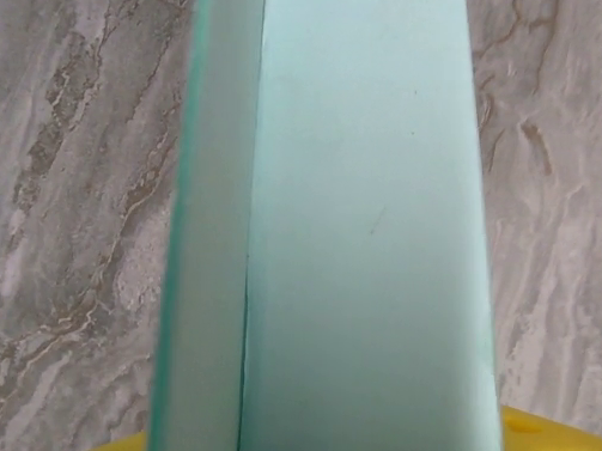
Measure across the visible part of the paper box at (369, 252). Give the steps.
Physical size ≈ 4.2 cm
Edges: (169, 252), (486, 252)
Size in pixels = 486 − 169 = 317 px
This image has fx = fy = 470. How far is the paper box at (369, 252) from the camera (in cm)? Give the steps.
Depth = focal length × physical size ÷ size in pixels = 470 × 4.2 ÷ 317 = 6.2 cm
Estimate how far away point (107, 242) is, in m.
0.265
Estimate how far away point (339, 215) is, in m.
0.066
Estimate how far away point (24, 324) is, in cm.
28.1
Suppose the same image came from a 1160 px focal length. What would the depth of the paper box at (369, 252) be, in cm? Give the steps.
Depth = focal length × physical size ÷ size in pixels = 1160 × 4.2 ÷ 317 = 15.4 cm
